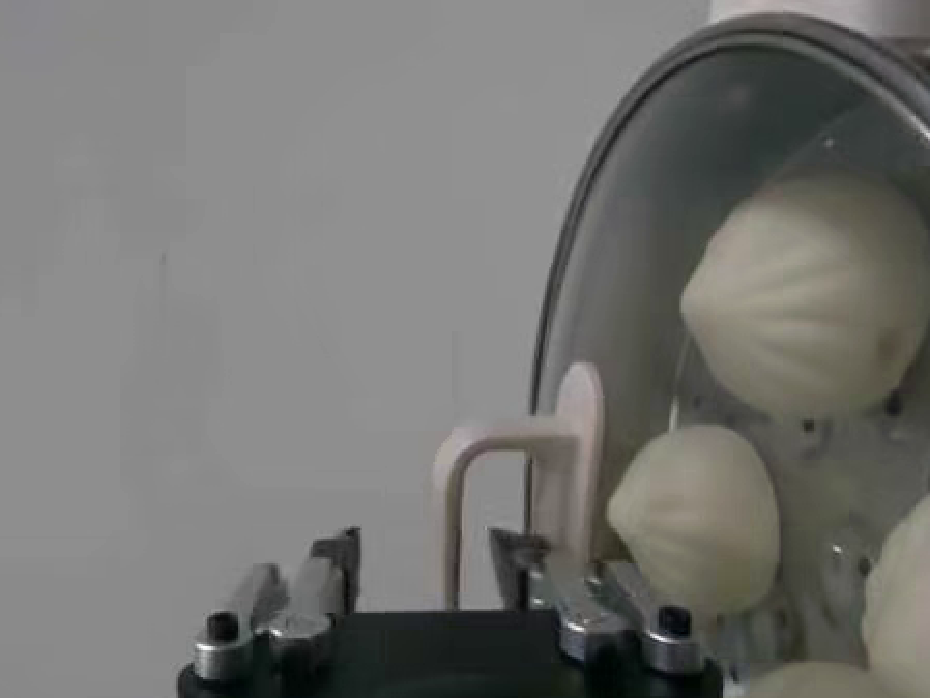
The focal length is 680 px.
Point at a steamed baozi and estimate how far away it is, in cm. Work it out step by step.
Location: (810, 266)
Endpoints: (754, 407), (871, 185)
Span in the image = sqrt((871 - 754)^2 + (407 - 185)^2) = 251 px
Real span: about 7.2 cm
Distance = focal length * real span / span in the image = 680 * 7.2 / 251 = 19.5 cm
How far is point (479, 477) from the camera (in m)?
0.536
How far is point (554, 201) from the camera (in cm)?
50.5
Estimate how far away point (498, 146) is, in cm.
50.2
